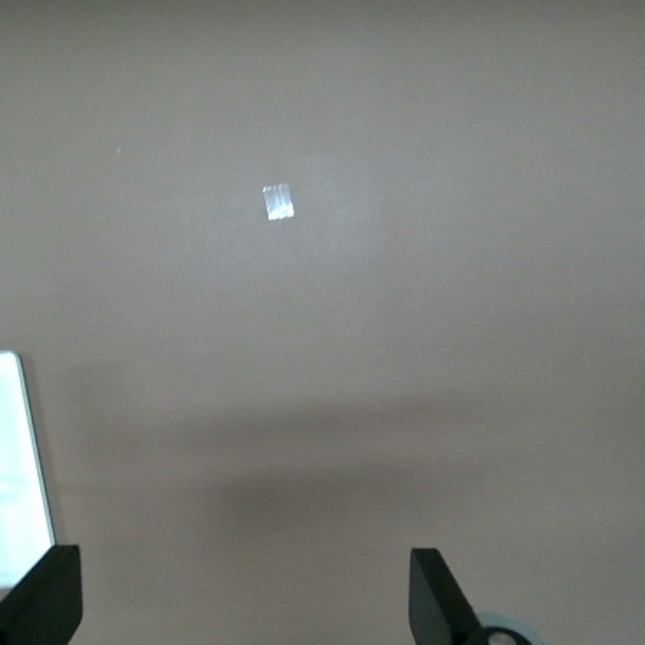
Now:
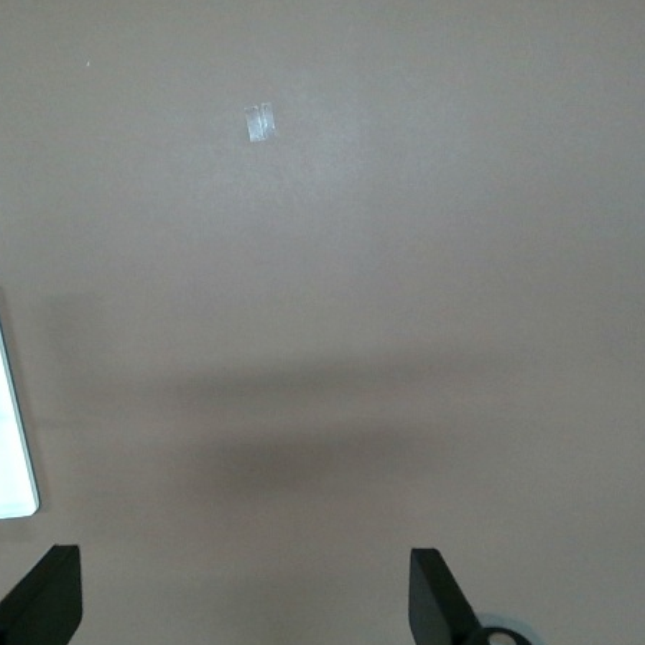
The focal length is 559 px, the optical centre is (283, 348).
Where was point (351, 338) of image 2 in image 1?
[366, 403]
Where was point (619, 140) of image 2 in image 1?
[616, 214]
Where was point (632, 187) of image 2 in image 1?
[631, 258]
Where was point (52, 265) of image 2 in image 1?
[79, 335]
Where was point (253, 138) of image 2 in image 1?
[271, 216]
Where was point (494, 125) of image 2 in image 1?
[498, 202]
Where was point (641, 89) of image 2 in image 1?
[633, 169]
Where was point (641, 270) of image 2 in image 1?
[644, 335]
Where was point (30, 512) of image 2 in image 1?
hidden
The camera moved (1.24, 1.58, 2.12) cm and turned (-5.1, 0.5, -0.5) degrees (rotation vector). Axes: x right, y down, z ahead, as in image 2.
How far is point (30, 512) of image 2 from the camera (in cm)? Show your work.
Match in image 1: hidden, so can't triangulate
Estimated depth ≈ 57.6 cm
